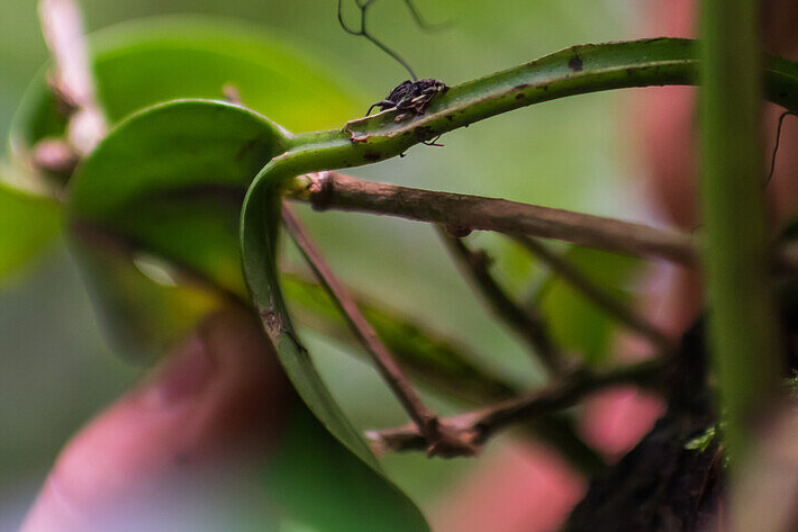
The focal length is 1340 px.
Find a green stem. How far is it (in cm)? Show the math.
Location: (462, 113)
Endpoints: (244, 266), (794, 63)
Apparent span = sqrt((794 - 244)^2 + (266 - 63)^2) = 586 px
True span ≈ 6.0 cm
Distance from the camera = focal length * true span / apparent span = 1340 * 6.0 / 586 = 13.7 cm
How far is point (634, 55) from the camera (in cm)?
13.2
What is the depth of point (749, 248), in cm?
12.5
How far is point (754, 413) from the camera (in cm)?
12.3
